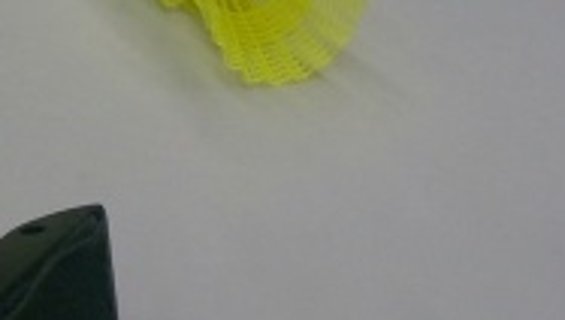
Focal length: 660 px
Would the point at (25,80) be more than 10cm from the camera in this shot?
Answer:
yes
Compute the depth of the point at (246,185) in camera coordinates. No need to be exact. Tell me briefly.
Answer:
Somewhere near 20cm.
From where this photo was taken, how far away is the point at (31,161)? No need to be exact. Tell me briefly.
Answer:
About 19cm.
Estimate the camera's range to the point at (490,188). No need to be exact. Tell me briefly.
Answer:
Roughly 23cm.
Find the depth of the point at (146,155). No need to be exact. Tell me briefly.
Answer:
Looks like 20cm.
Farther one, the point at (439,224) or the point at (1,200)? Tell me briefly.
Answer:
Farther: the point at (439,224)
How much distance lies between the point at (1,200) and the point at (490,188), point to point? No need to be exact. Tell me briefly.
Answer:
Roughly 15cm in a straight line.
